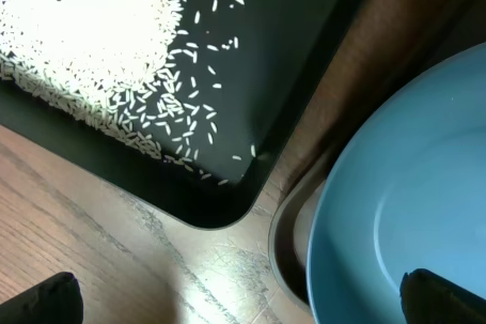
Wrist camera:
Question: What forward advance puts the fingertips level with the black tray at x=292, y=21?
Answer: Approximately 13.0 centimetres.

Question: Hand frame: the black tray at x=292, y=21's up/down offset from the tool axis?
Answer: Up by 6.1 centimetres.

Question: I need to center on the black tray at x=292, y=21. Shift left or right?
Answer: Right.

